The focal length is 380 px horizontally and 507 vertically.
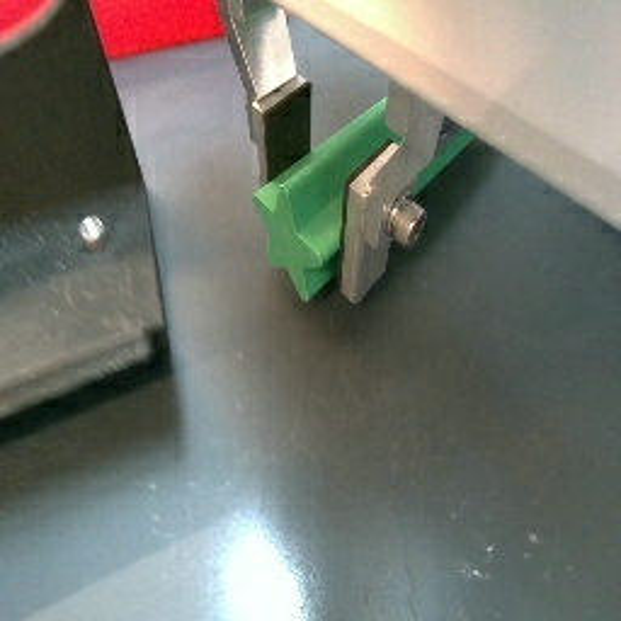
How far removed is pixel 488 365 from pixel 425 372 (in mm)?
24

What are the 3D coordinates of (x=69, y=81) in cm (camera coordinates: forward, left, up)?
(14.7, 9.2, 6.7)

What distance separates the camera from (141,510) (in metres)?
0.12

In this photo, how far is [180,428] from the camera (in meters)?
0.13

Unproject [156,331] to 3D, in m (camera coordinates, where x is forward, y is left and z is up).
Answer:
(0.138, 0.054, -0.006)

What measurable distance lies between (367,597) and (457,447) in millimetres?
47

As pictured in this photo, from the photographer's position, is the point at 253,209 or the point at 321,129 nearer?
the point at 253,209

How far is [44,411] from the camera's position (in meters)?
0.13

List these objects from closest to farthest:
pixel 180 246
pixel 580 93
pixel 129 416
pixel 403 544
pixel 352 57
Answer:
pixel 580 93 < pixel 403 544 < pixel 129 416 < pixel 180 246 < pixel 352 57

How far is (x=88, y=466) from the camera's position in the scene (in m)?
0.12

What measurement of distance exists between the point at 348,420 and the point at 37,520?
0.10 meters

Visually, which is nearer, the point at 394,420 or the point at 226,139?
the point at 394,420

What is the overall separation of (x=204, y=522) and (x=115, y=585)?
27 mm

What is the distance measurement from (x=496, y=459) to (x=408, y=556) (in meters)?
0.04

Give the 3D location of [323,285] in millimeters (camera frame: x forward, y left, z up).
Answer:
(158, -8, 8)

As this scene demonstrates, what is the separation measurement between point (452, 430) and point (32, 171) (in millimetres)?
185

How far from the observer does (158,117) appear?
0.22 metres

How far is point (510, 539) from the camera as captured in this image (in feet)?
0.36

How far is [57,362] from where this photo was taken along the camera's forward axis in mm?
133

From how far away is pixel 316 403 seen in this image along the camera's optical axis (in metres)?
0.13

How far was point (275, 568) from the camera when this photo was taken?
0.355 ft

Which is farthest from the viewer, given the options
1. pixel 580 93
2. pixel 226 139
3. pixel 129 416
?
pixel 226 139
